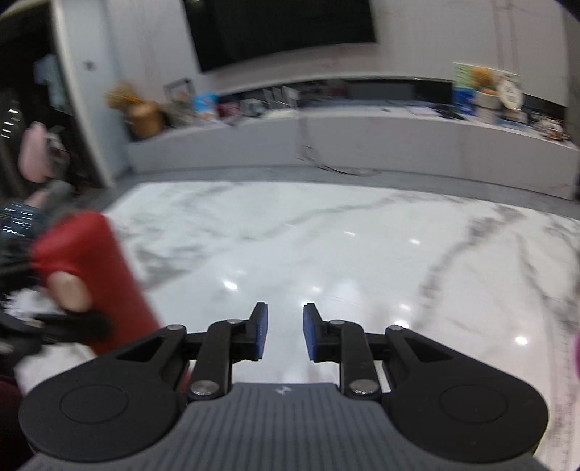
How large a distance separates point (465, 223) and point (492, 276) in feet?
0.34

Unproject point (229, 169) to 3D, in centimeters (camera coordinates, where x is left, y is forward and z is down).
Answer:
(37.9, 177.6, -51.3)

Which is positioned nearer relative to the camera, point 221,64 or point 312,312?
point 312,312

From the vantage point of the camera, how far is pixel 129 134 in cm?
212.5

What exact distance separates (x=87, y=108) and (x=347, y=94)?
2305mm

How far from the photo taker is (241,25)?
123.3 cm

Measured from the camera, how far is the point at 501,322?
0.661ft

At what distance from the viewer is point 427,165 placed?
4.018ft

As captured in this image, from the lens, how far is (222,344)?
0.08 m

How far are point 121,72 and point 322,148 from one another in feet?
7.08

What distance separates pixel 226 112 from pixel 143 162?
1.00 metres

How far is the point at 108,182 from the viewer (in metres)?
2.23

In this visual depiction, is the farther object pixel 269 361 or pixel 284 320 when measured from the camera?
pixel 284 320

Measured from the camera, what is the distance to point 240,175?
1.65m

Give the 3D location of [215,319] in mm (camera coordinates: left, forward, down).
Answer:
(78, 286, 82)

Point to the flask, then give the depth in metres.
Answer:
(94,275), 0.123 metres

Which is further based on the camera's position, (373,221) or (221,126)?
(221,126)

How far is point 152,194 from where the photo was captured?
0.63 meters
